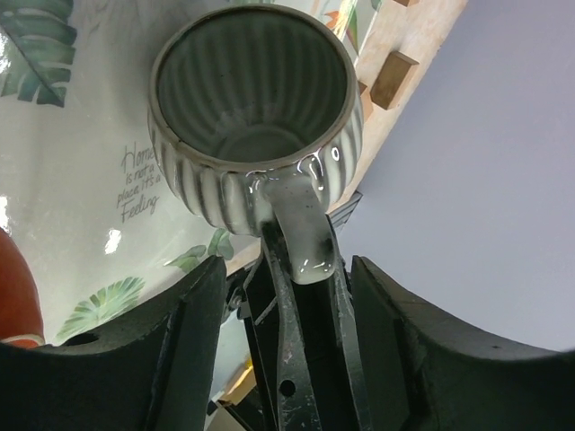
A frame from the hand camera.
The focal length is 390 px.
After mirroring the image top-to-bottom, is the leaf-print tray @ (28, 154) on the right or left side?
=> Left
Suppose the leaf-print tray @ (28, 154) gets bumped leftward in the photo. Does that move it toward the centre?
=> No
